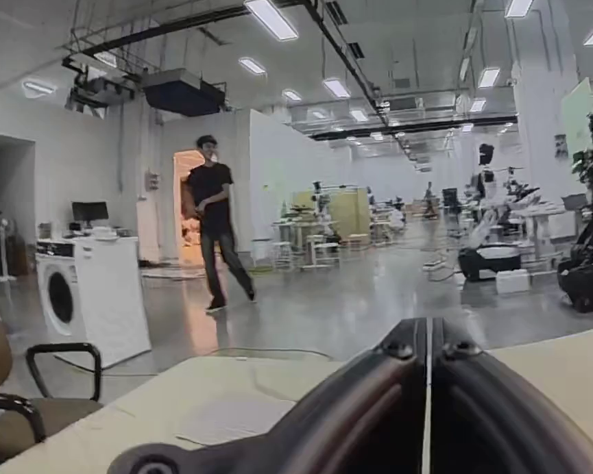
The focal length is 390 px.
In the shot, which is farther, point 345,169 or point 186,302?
point 345,169

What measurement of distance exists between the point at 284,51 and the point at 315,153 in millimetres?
2349

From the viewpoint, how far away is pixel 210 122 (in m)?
7.779

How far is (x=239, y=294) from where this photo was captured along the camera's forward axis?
16.385 feet

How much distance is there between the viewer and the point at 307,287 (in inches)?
201.45

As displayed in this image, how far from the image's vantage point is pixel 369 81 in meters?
8.079

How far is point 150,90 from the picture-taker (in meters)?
6.672

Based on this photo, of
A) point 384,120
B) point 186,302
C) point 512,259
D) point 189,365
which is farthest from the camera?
point 384,120

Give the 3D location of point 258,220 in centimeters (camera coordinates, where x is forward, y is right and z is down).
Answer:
(762.9, -74.7, -29.2)

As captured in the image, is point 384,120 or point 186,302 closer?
point 186,302

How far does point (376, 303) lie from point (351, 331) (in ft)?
2.852

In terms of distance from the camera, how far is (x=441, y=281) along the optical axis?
14.494ft

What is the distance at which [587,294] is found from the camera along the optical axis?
2.248 m

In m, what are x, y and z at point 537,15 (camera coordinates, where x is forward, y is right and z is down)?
(4.968, 3.979, -3.824)

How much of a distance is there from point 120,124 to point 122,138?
0.287 metres

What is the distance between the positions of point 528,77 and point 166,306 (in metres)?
6.368

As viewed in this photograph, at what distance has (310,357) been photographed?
103.05 inches

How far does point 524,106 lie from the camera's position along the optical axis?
208.22 inches

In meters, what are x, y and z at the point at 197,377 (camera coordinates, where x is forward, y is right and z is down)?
(1.255, -0.349, 0.463)

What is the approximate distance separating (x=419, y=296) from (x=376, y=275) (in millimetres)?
1447

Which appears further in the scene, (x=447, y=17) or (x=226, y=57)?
(x=226, y=57)

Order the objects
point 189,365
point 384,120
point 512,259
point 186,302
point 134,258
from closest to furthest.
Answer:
point 189,365 < point 134,258 < point 512,259 < point 186,302 < point 384,120

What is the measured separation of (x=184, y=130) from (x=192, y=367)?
727.7cm
